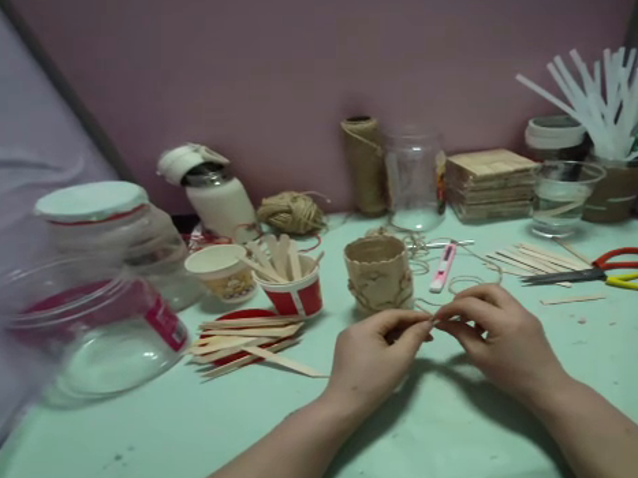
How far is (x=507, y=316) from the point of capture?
1.004ft

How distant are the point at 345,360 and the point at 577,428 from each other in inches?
7.31

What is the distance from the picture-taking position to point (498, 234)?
0.614 metres

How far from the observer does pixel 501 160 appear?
0.630 meters

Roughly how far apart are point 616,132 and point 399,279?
0.419 metres

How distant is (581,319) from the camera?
41.8 centimetres

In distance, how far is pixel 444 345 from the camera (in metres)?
0.415

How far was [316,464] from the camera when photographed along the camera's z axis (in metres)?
0.284

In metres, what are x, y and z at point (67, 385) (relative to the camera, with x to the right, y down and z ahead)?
(-0.254, 0.203, 0.476)

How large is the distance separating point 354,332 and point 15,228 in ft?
1.211

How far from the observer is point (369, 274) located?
426mm

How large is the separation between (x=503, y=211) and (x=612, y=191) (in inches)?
6.20

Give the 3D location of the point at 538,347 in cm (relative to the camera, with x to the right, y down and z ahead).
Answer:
(16.4, 10.7, 28.9)

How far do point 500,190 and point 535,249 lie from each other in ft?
0.445

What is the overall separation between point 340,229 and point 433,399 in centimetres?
41.5

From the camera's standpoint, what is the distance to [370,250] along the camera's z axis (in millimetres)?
473

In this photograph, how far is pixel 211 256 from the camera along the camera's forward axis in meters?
0.538

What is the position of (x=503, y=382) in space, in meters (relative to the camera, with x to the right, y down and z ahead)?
(0.142, 0.147, 0.299)
